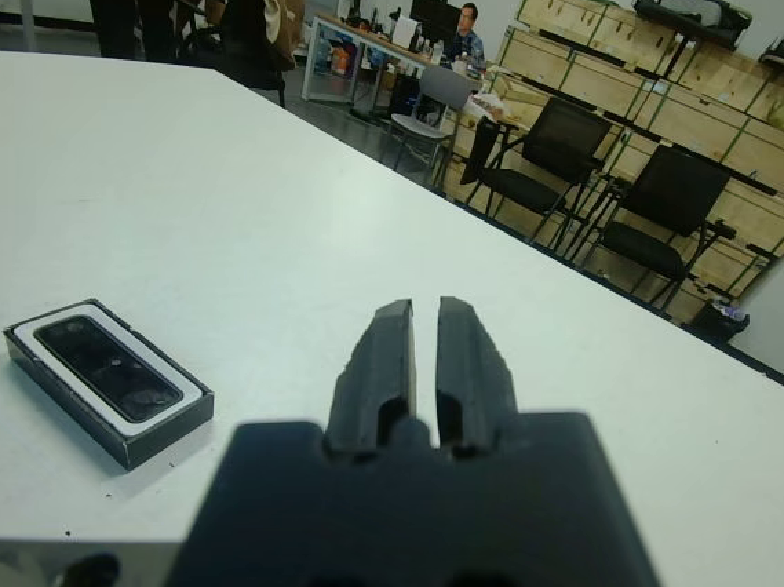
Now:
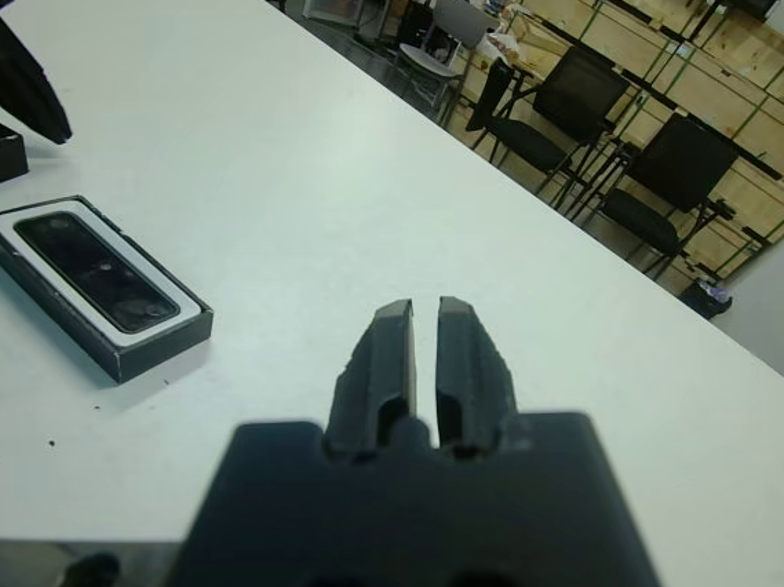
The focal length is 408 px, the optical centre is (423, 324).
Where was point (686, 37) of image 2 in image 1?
[661, 75]
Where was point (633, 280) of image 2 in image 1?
[628, 312]
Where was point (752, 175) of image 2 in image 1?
[747, 194]
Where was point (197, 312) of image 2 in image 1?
[199, 395]
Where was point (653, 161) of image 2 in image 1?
[646, 192]
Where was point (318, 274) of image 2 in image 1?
[315, 345]
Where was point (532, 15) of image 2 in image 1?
[512, 74]
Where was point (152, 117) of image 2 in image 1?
[160, 217]
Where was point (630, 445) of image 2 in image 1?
[638, 486]
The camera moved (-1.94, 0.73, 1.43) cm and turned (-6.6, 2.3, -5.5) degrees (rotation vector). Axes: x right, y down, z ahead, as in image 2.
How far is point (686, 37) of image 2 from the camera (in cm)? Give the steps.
Match in image 1: (661, 75)
Lens distortion: small
Corrected for the turn = (661, 75) rotated by (6.6, -2.3, 5.5) degrees = (683, 38)
Disparity in x = 683 − 686 = -3 px, too small to triangulate
Depth ≈ 207.7 cm
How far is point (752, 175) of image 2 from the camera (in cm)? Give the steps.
Match in image 1: (747, 194)
Lens distortion: small
Corrected for the turn = (747, 194) rotated by (6.6, -2.3, 5.5) degrees = (746, 177)
Disparity in x = 746 − 752 = -6 px, too small to triangulate
Depth ≈ 202.3 cm
